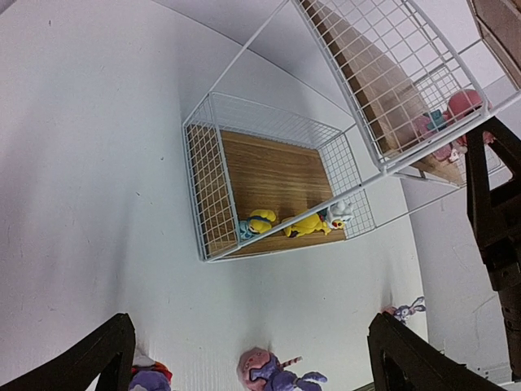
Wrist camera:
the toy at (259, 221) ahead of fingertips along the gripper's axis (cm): 21.6
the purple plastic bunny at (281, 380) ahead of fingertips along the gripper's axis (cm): 8.5
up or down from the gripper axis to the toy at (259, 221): down
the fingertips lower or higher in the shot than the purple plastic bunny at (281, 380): higher
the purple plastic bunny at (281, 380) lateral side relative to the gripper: right
